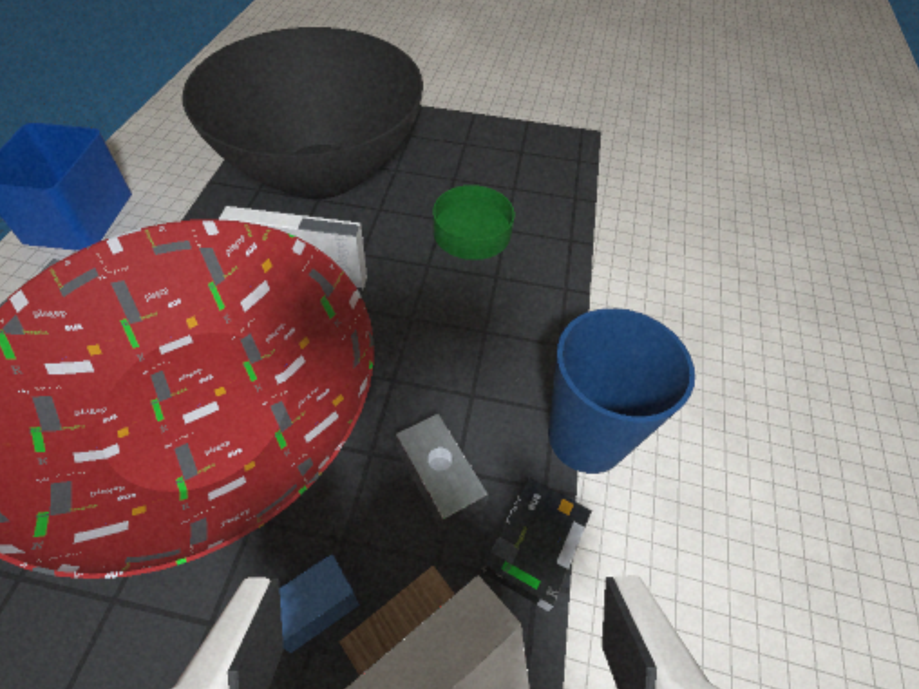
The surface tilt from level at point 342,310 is 47°.
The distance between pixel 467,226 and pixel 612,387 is 201 millimeters.
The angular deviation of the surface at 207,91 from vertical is 21°.
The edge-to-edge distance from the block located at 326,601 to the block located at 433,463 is 62 millimeters.
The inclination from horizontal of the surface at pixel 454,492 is 0°.
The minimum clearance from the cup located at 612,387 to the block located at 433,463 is 57 millimeters.
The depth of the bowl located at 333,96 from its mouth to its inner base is 87 millimeters.
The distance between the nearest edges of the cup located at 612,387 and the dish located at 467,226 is 147 millimeters.
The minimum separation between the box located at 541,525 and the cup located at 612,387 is 24 millimeters.
